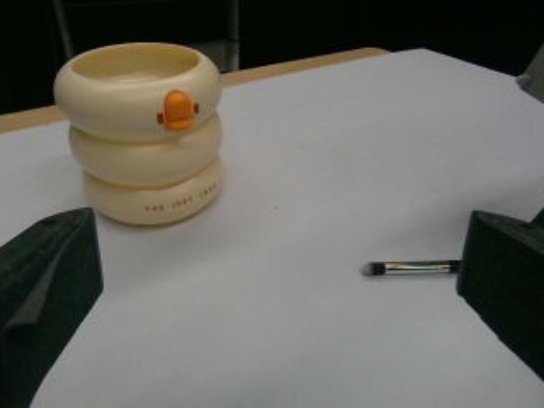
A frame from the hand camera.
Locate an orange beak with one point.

(179, 111)

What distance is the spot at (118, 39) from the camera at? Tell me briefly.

1493 mm, roughly.

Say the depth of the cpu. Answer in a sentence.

I can't tell, because I don't see any cpu.

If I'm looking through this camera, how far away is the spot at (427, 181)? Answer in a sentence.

Its depth is about 323 mm.

